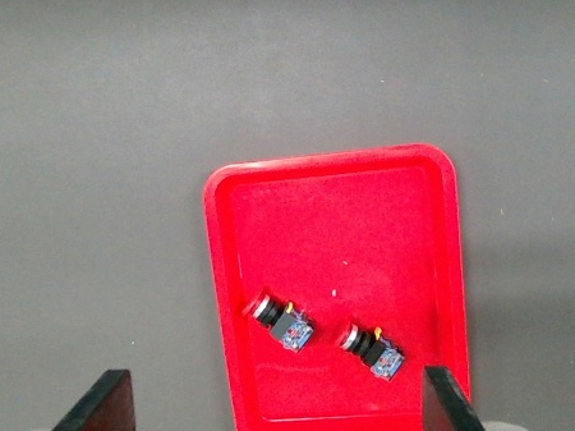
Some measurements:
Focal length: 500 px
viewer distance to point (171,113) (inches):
22
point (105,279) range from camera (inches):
23
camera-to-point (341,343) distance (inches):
21
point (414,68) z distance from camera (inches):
20
